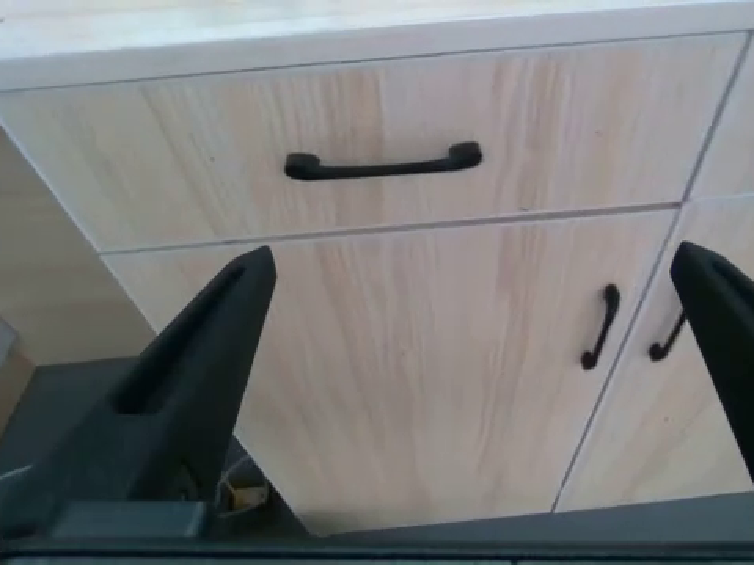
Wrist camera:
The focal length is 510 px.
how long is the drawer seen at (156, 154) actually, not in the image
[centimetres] 44.0 cm
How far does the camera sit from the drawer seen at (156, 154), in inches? 12.7 in
